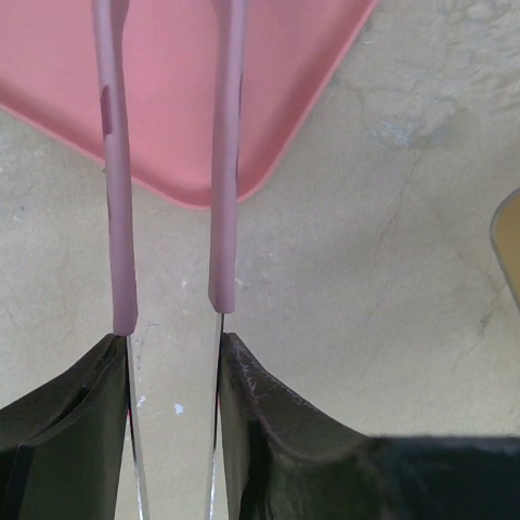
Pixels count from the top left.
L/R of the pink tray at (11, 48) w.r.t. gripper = left
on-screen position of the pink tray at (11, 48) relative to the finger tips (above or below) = above
